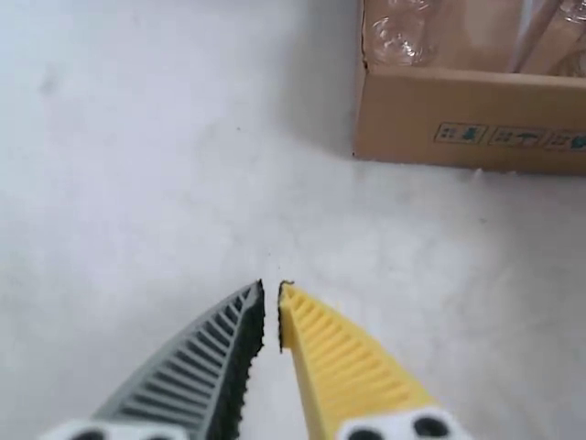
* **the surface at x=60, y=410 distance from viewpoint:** 6.1 inches
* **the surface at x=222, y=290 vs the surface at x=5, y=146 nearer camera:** the surface at x=222, y=290
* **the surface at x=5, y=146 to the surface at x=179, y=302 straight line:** 5.4 inches
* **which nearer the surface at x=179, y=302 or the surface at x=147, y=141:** the surface at x=179, y=302
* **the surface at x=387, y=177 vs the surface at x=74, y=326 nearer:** the surface at x=74, y=326
